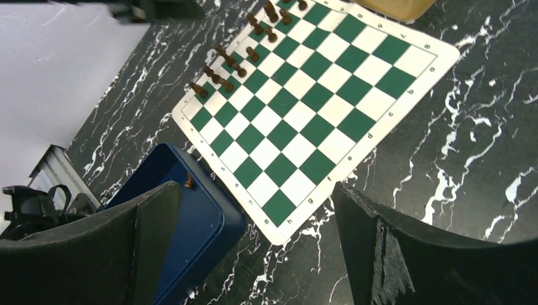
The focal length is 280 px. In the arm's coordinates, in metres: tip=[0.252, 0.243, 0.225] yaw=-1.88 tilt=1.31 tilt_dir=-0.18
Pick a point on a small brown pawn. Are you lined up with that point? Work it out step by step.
Small brown pawn: at (271, 36)
Spot straight below the gripper: (341, 233)
Error right in the picture ≈ -0.075 m
Error up in the picture ≈ 0.326 m
Picture right, in the arm's axes = (cos(yaw), sin(yaw)) = (cos(-1.88), sin(-1.88)) = (-0.304, -0.953)
Picture up, in the arm's axes = (-sin(yaw), cos(yaw)) = (0.953, -0.304)
Move = error right × picture right + error up × picture up = -0.075 × (-0.304, -0.953) + 0.326 × (0.953, -0.304) = (0.333, -0.028) m
Goal = tip + move = (0.252, 0.243) + (0.333, -0.028) = (0.585, 0.215) m
Length of the move = √(0.333² + (-0.028)²) = 0.334 m
Lined up (within 0.02 m)? 0.334 ≥ 0.02, so no
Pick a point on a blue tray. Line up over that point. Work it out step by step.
Blue tray: at (161, 168)
Spot straight below the gripper: (341, 233)
Error right in the picture ≈ -0.280 m
Error up in the picture ≈ 0.123 m
Picture right, in the arm's axes = (cos(yaw), sin(yaw)) = (cos(-1.88), sin(-1.88)) = (-0.304, -0.953)
Picture up, in the arm's axes = (-sin(yaw), cos(yaw)) = (0.953, -0.304)
Move = error right × picture right + error up × picture up = -0.280 × (-0.304, -0.953) + 0.123 × (0.953, -0.304) = (0.202, 0.229) m
Goal = tip + move = (0.252, 0.243) + (0.202, 0.229) = (0.454, 0.472) m
Length of the move = √(0.202² + 0.229²) = 0.305 m
Lined up before moving (within 0.02 m)? 0.305 ≥ 0.02, so no
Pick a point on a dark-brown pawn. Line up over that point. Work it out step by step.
Dark-brown pawn: at (200, 91)
Spot straight below the gripper: (341, 233)
Error right in the picture ≈ -0.211 m
Error up in the picture ≈ 0.254 m
Picture right, in the arm's axes = (cos(yaw), sin(yaw)) = (cos(-1.88), sin(-1.88)) = (-0.304, -0.953)
Picture up, in the arm's axes = (-sin(yaw), cos(yaw)) = (0.953, -0.304)
Move = error right × picture right + error up × picture up = -0.211 × (-0.304, -0.953) + 0.254 × (0.953, -0.304) = (0.306, 0.124) m
Goal = tip + move = (0.252, 0.243) + (0.306, 0.124) = (0.558, 0.367) m
Length of the move = √(0.306² + 0.124²) = 0.330 m
Lined up before moving (within 0.02 m)? 0.330 ≥ 0.02, so no
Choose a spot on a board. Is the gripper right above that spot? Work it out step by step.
Board: at (283, 133)
Spot straight below the gripper: (341, 233)
Error right in the picture ≈ -0.067 m
Error up in the picture ≈ 0.144 m
Picture right, in the arm's axes = (cos(yaw), sin(yaw)) = (cos(-1.88), sin(-1.88)) = (-0.304, -0.953)
Picture up, in the arm's axes = (-sin(yaw), cos(yaw)) = (0.953, -0.304)
Move = error right × picture right + error up × picture up = -0.067 × (-0.304, -0.953) + 0.144 × (0.953, -0.304) = (0.158, 0.020) m
Goal = tip + move = (0.252, 0.243) + (0.158, 0.020) = (0.410, 0.263) m
Length of the move = √(0.158² + 0.020²) = 0.159 m
Lined up (within 0.02 m)? 0.159 ≥ 0.02, so no
